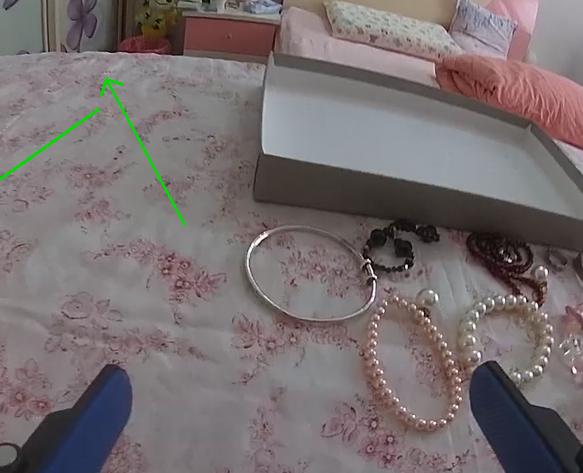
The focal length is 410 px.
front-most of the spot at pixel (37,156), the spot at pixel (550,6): The spot at pixel (37,156).
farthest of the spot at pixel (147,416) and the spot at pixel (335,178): The spot at pixel (335,178).
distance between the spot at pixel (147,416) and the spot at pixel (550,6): 2919 millimeters.
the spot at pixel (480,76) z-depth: 1198 millimeters.
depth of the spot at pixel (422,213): 263 millimeters.
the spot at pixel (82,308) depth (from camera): 175 millimeters.
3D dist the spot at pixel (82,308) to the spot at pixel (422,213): 212 millimeters.
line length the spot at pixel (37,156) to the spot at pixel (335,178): 214 millimeters.
